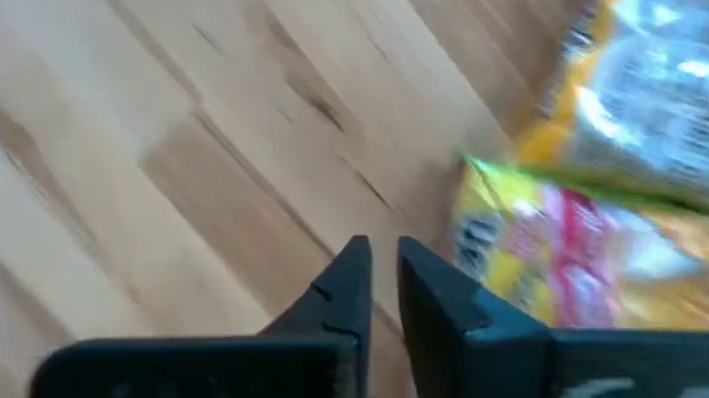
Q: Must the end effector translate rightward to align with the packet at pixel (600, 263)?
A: yes
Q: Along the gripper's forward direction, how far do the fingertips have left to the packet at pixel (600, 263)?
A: ~2.2 cm
